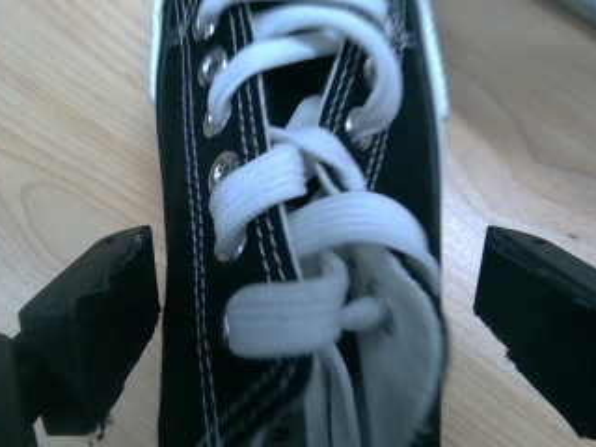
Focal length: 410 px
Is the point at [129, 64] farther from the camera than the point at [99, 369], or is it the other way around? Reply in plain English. That's the point at [129, 64].
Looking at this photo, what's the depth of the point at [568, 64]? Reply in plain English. The depth is 156 mm.
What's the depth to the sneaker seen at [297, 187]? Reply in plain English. 73 mm.
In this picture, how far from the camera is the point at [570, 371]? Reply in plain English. Maybe 70 mm.
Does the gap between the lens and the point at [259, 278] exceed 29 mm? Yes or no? Yes.
